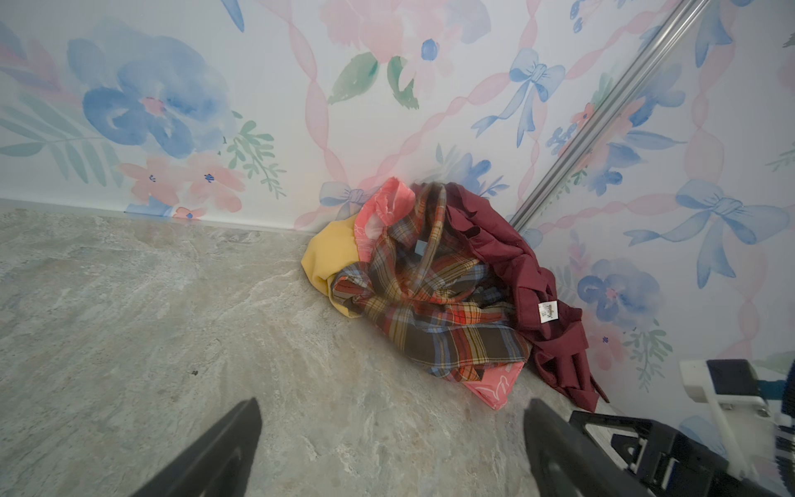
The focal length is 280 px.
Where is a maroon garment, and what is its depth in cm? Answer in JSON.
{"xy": [559, 340], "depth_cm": 43.1}
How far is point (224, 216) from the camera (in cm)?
46.2
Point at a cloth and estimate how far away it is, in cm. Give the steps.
Pixel: (434, 299)
Edge pixels: (381, 235), (508, 363)
Span in the image = √((508 - 381)² + (363 - 235)²) = 180 px
Physical span ≈ 25.3 cm
Depth = focal length × physical span / span in the image = 280 × 25.3 / 180 = 39.4 cm
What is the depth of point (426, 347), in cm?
37.3
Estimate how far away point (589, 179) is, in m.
0.68
